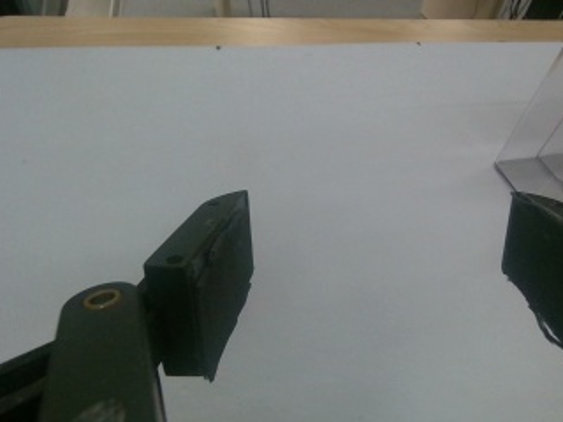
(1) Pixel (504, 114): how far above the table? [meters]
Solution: 0.000 m
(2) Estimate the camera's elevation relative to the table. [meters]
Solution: 0.173 m
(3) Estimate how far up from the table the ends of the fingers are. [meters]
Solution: 0.090 m
